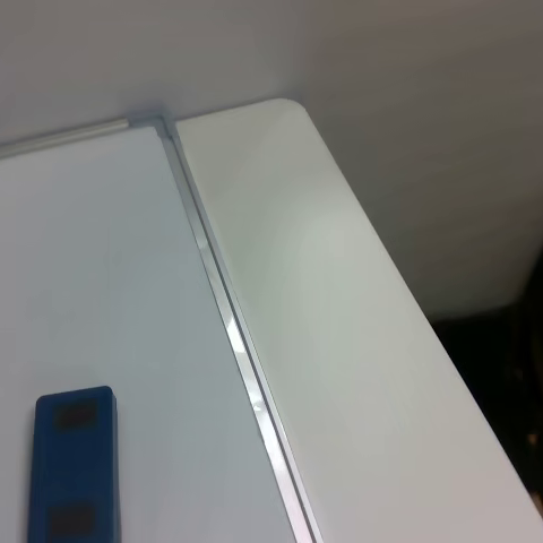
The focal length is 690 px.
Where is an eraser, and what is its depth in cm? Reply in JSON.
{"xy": [76, 468], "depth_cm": 45.3}
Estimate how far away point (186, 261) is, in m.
0.600
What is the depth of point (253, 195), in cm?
66.4
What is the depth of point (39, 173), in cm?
68.5
